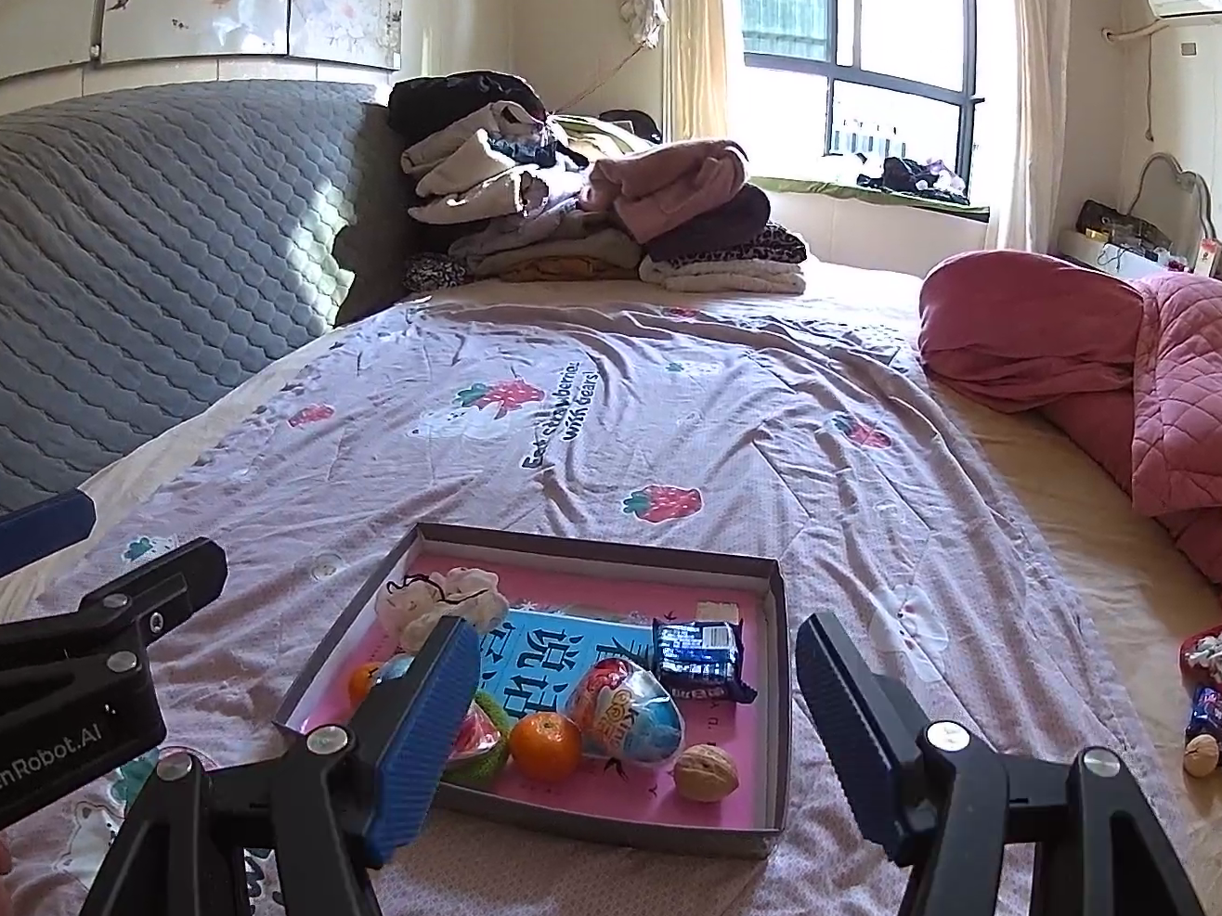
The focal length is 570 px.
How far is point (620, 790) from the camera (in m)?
0.283
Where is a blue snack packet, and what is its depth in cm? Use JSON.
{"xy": [695, 657], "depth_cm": 33.9}
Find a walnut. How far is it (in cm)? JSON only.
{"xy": [706, 774], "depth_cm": 26.6}
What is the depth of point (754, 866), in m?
0.245
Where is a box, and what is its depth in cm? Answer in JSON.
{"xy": [613, 581], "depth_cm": 44.0}
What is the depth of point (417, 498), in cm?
51.6
